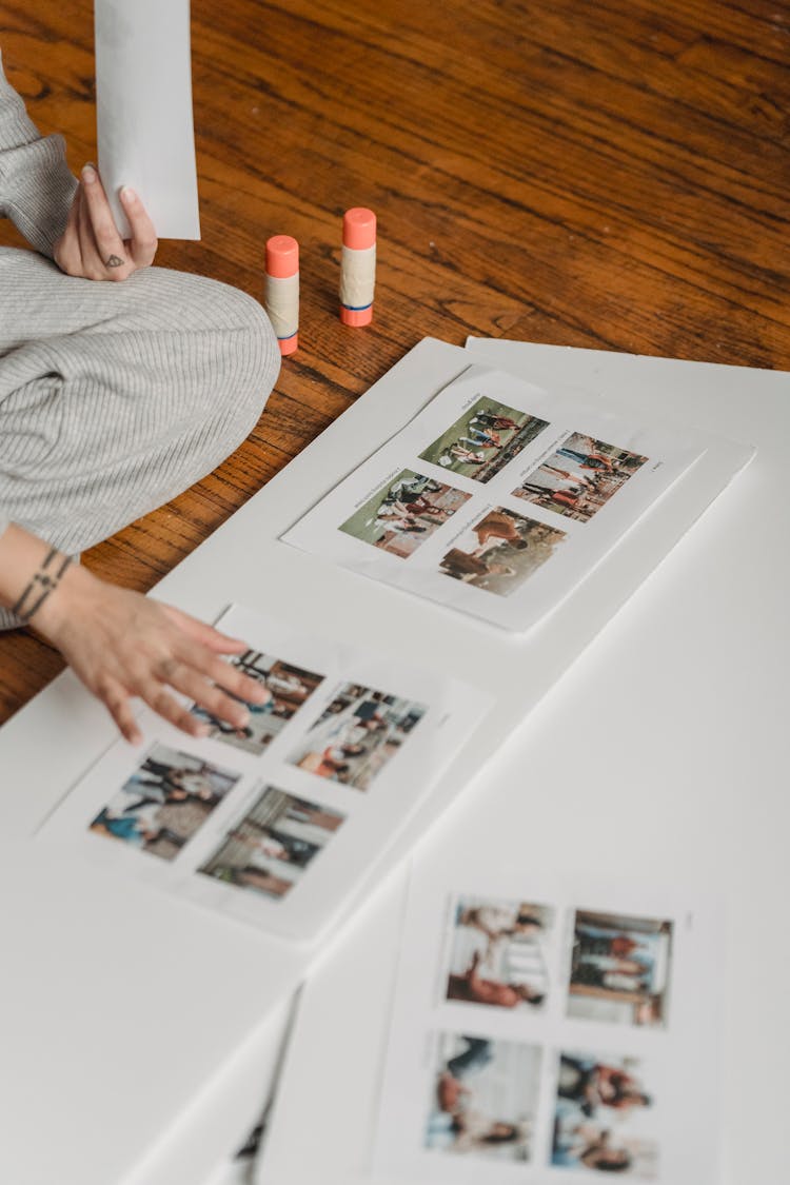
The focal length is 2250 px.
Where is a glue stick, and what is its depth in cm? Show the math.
Location: (283, 291)
Edges: (279, 235), (285, 353)
Apparent size = sqrt((285 - 279)**2 + (353 - 235)**2) = 118 px
Real size ~ 9.1 cm
Depth = focal length * real size / apparent size = 2250 * 9.1 / 118 = 173.5 cm
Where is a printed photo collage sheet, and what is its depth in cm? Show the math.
Location: (275, 781)
Edges: (83, 860), (485, 695)
Apparent size = sqrt((485 - 83)**2 + (860 - 695)**2) = 435 px
Real size ~ 27.2 cm
Depth = focal length * real size / apparent size = 2250 * 27.2 / 435 = 140.7 cm
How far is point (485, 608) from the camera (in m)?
1.53
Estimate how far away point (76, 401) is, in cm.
154.2
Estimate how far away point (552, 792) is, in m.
1.44
